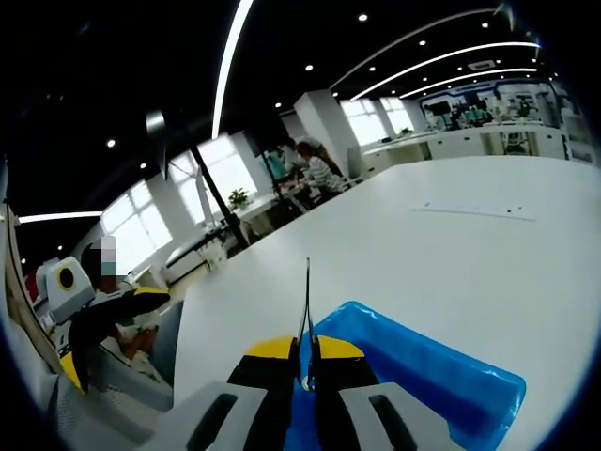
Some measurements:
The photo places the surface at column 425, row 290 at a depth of 20 centimeters.
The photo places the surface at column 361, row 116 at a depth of 468 centimeters.
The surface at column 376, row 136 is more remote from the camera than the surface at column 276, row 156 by 319 centimeters.
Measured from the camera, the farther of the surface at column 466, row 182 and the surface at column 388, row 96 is the surface at column 388, row 96.
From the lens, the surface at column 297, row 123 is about 429 centimeters away.
